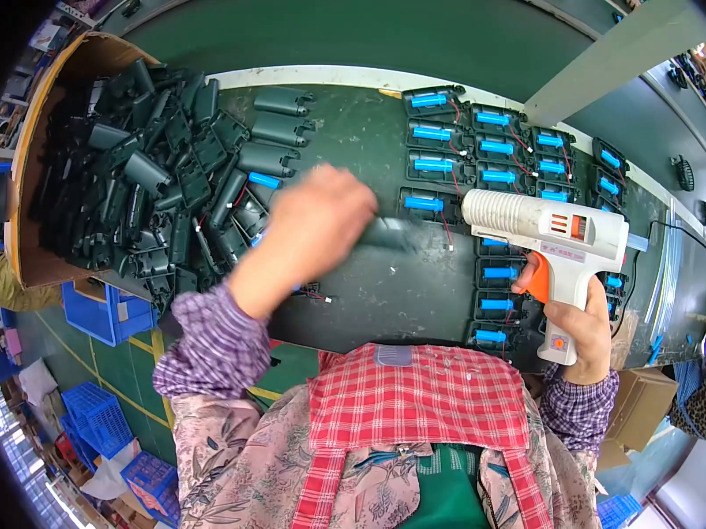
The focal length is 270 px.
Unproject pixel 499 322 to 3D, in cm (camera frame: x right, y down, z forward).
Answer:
(21.3, 8.4, 35.0)

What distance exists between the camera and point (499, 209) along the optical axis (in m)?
0.23

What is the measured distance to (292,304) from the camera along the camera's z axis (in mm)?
393

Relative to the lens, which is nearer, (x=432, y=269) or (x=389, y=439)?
(x=389, y=439)

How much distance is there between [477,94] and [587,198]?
25.1cm

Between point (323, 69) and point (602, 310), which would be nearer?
point (602, 310)

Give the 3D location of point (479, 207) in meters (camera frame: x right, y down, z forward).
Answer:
(0.124, -0.057, 0.245)

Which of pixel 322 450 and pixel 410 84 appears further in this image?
pixel 410 84

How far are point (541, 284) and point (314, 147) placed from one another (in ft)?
1.10

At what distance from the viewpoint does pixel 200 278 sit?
372 mm

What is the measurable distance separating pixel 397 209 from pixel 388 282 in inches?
3.93

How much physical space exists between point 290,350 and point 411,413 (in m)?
1.00

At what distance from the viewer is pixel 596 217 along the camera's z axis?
15.0cm

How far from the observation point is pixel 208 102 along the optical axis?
0.36 m

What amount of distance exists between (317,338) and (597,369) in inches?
14.86

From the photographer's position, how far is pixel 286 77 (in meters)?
0.36

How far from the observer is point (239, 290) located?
0.788 feet

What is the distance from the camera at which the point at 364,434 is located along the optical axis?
0.20 m

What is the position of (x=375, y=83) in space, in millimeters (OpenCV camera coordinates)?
(29, -276, 345)

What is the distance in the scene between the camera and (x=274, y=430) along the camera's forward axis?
201mm

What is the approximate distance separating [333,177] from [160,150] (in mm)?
338
